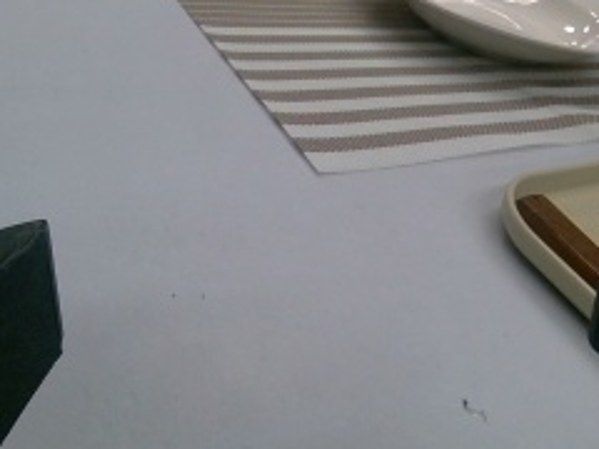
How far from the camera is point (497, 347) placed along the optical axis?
0.183 meters

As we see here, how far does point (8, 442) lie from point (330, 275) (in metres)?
0.110

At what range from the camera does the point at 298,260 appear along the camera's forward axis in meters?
0.193

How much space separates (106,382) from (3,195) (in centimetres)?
8.7

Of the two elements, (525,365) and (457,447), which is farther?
(525,365)

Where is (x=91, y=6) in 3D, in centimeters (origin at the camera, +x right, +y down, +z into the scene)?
(-12.4, -13.0, 31.5)

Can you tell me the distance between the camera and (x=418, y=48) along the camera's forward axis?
1.214 ft

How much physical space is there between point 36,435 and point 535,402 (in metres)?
0.143

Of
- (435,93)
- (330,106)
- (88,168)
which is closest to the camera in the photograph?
(88,168)

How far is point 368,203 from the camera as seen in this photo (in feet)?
0.746

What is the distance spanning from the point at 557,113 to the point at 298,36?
166 mm

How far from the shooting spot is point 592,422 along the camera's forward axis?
16.8cm

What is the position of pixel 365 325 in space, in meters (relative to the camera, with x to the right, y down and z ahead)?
(0.021, 0.033, 0.177)

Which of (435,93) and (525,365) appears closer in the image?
(525,365)

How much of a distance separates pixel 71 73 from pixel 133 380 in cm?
17.2

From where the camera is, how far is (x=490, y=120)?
31.0 cm

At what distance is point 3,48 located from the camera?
260 millimetres

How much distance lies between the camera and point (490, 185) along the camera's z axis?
0.847 feet

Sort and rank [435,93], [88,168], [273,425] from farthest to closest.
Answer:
[435,93] → [88,168] → [273,425]

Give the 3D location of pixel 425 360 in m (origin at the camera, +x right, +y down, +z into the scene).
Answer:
(0.039, 0.043, 0.172)

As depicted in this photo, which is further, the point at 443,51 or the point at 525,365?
the point at 443,51

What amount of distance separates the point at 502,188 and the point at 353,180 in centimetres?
7.5

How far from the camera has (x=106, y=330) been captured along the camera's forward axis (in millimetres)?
155
